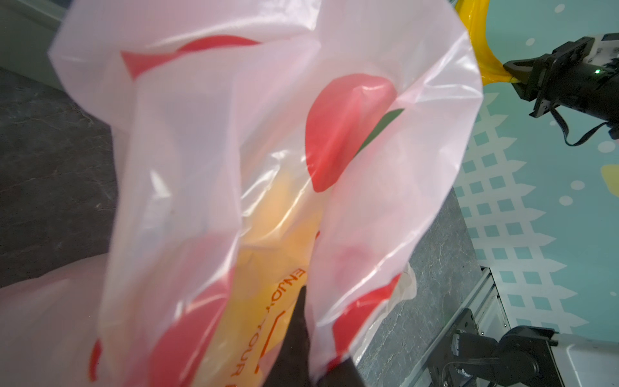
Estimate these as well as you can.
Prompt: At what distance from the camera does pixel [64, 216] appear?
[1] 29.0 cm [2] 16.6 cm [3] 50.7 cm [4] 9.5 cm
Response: 2

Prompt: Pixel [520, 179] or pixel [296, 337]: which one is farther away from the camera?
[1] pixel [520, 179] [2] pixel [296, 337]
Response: 1

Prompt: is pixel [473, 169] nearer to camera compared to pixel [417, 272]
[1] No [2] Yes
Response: 1

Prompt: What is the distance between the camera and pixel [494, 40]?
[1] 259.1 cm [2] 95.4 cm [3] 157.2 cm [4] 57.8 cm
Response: 4

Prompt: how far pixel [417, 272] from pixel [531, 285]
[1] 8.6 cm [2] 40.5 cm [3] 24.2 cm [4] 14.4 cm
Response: 2

